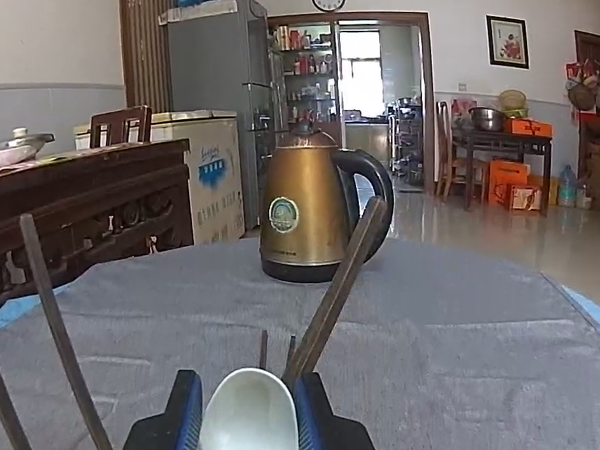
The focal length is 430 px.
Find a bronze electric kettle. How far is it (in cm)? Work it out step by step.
Location: (310, 214)
Edge pixels: (318, 281), (336, 143)
Apparent span = sqrt((336 - 318)**2 + (281 - 143)**2) = 139 px
True span ~ 20.4 cm
Depth = focal length * true span / apparent span = 430 * 20.4 / 139 = 63.1 cm
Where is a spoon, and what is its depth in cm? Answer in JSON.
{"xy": [248, 432], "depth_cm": 12.7}
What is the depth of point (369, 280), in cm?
61.9
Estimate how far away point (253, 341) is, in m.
0.476
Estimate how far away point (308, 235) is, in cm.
61.3
